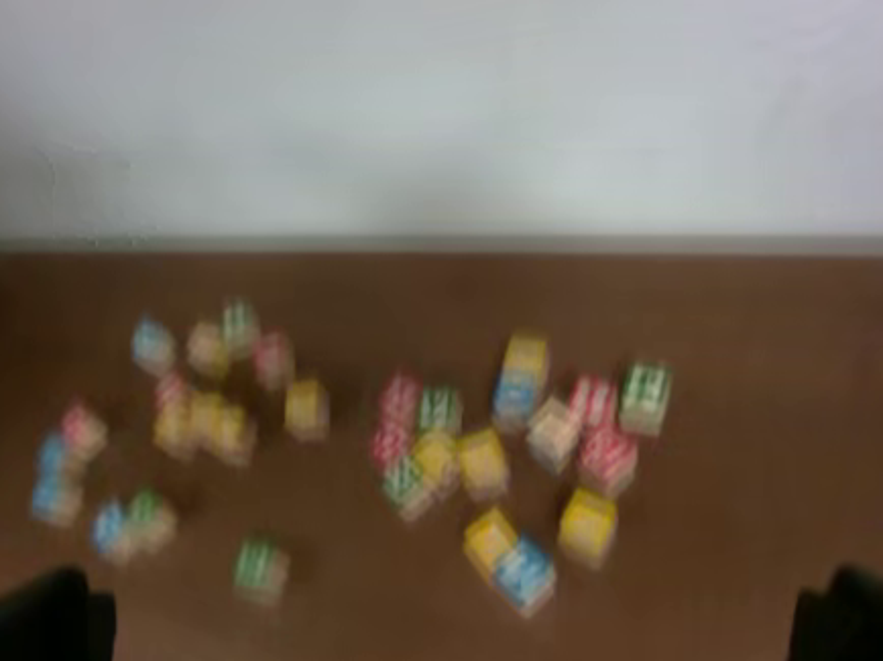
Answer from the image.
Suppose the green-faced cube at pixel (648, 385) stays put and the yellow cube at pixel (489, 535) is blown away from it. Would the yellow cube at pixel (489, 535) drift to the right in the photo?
no

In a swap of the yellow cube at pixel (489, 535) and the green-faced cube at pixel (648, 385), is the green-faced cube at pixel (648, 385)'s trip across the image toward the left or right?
left

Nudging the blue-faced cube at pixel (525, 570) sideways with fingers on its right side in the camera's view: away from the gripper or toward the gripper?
toward the gripper

